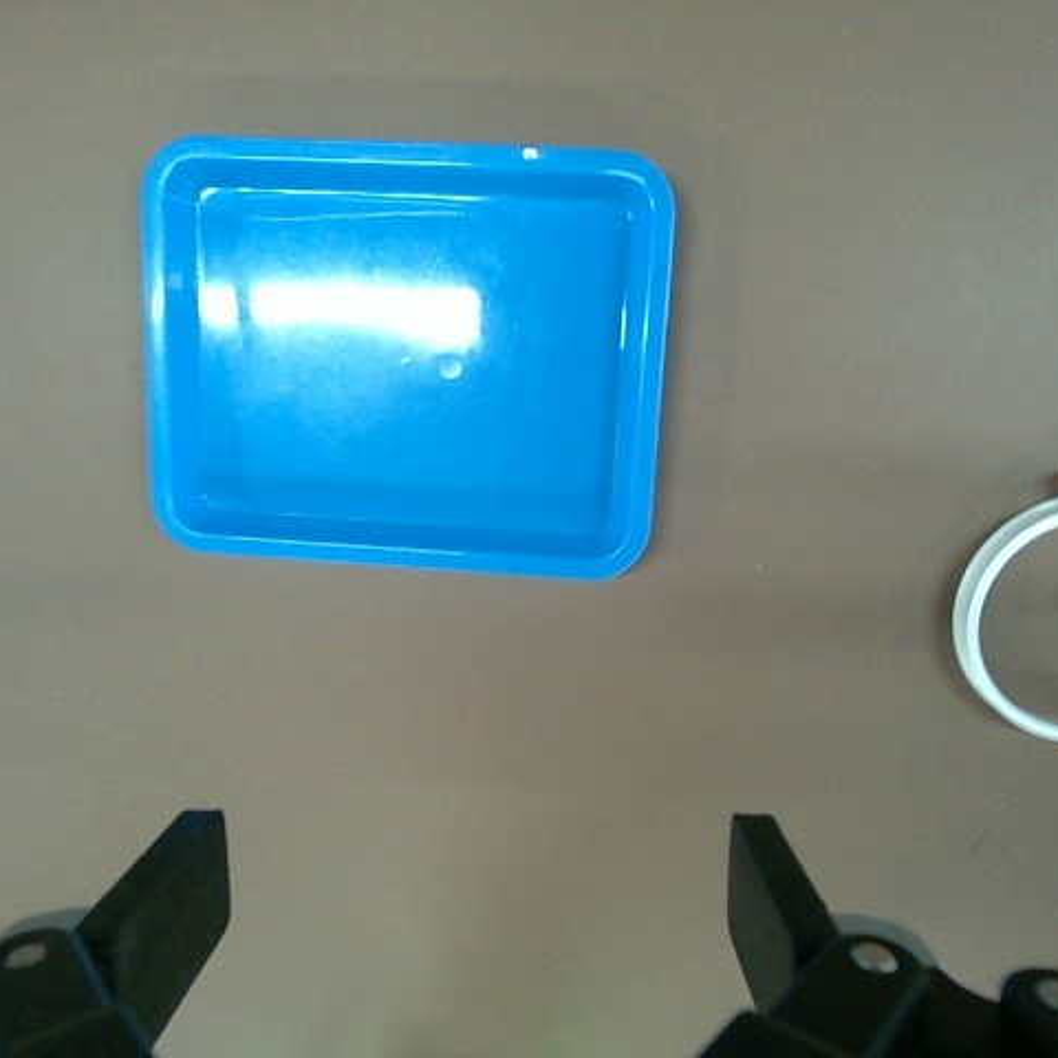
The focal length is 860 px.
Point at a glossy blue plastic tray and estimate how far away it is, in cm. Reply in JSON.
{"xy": [408, 336], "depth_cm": 56.4}
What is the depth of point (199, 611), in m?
0.61
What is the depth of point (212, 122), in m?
0.55
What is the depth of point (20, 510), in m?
0.61
